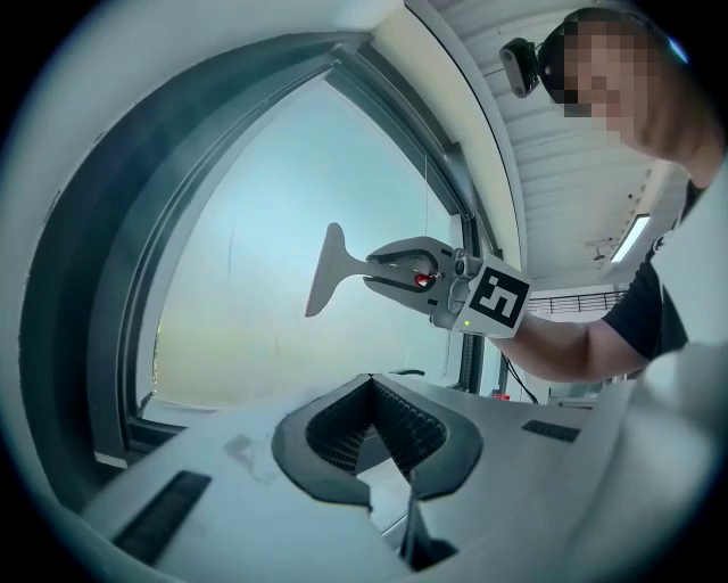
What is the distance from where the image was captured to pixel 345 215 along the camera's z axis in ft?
1.05

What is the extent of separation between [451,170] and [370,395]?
754 mm

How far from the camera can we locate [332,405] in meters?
0.07

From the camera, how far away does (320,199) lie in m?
0.29

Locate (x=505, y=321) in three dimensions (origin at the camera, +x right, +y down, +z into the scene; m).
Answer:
(0.142, 0.032, 0.148)

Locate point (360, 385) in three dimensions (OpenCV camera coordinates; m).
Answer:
(-0.004, 0.055, 0.092)

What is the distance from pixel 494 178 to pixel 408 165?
1223 millimetres

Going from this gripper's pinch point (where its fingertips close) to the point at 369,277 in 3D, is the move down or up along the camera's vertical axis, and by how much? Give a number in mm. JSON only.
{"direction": "up", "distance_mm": 72}

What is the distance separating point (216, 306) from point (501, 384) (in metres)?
2.60

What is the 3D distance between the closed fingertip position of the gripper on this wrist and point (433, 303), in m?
0.13

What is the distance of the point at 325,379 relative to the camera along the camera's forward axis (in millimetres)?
259

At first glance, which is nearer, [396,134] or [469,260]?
[469,260]

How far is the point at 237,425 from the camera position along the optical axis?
0.13 meters

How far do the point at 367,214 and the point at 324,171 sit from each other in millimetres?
129

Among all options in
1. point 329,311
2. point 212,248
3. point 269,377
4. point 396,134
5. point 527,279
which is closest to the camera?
point 527,279

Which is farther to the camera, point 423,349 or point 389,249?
point 423,349

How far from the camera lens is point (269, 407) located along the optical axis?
189 mm

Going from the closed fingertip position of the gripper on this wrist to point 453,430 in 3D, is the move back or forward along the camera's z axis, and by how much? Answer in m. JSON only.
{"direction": "back", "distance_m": 0.061}

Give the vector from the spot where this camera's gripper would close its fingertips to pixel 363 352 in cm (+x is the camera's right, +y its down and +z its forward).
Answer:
(-1.5, 6.4, 20.8)

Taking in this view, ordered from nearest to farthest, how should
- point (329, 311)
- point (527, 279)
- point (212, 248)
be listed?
point (527, 279) < point (212, 248) < point (329, 311)

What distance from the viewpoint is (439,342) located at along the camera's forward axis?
0.54m

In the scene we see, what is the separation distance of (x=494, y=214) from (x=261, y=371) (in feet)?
7.35

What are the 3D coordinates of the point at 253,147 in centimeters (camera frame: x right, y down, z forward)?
(-18.4, -23.2, 19.9)

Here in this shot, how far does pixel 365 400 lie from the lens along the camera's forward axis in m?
0.09

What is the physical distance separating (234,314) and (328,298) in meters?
0.13

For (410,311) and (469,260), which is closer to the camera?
(469,260)

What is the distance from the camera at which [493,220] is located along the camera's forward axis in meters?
1.63
